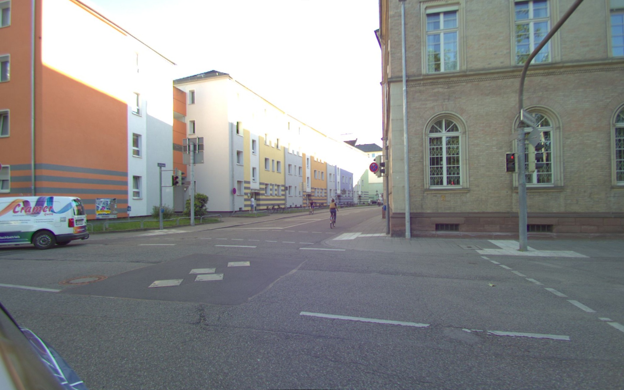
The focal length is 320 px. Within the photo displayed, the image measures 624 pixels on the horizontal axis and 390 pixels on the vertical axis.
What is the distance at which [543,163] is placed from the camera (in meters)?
9.41

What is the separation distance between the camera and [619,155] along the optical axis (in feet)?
35.7

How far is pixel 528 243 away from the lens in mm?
9435

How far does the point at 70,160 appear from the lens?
17.2 meters

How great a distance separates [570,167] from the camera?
438 inches

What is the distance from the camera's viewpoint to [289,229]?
18.4m

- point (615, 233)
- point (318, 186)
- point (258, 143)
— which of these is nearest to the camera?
point (615, 233)

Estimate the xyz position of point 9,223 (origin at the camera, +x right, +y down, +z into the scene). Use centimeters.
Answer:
(-972, 94, 1060)

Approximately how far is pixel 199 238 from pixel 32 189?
9101 mm

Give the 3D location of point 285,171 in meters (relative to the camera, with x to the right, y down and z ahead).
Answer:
(-2.74, -2.81, 41.00)

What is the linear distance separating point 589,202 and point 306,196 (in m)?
38.8

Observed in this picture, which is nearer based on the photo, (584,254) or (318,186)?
(584,254)

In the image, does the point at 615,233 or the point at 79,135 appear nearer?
the point at 615,233

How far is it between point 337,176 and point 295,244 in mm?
50179

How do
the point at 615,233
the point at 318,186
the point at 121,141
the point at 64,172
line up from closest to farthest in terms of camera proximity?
the point at 615,233 → the point at 64,172 → the point at 121,141 → the point at 318,186

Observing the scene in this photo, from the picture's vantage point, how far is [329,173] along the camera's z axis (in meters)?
57.1

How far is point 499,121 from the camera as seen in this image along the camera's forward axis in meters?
11.7

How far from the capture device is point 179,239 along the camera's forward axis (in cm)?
1368

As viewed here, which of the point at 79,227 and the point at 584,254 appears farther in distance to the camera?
the point at 79,227

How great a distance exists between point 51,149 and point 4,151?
2337 mm

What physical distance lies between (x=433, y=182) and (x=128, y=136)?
18899mm

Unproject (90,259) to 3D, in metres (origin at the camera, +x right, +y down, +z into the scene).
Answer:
(-5.81, 1.71, 8.68)

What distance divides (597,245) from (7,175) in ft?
81.7
